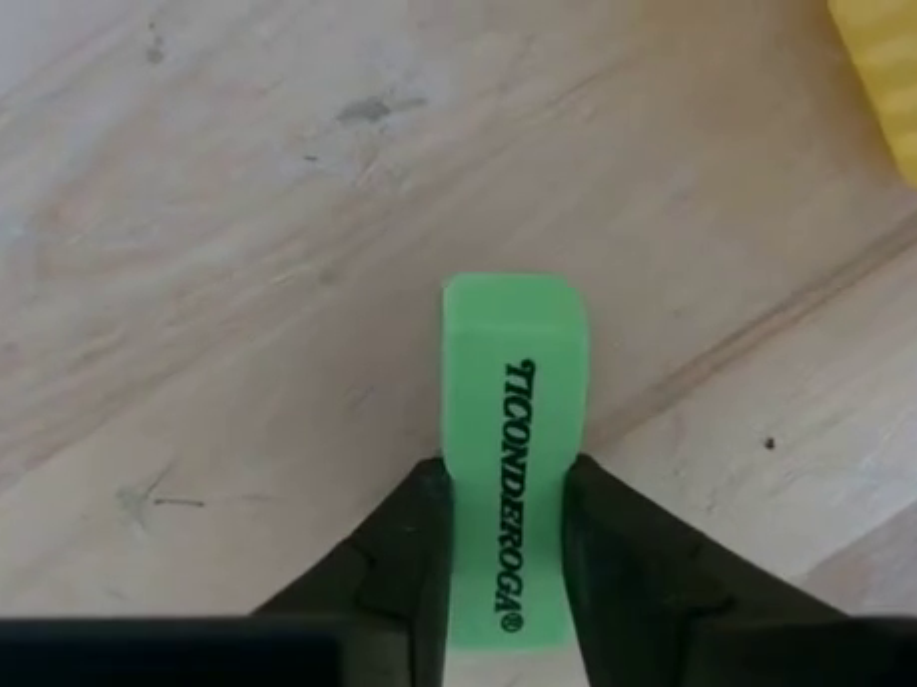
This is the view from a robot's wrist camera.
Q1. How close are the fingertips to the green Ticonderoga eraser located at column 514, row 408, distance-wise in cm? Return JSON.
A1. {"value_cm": 2.4}

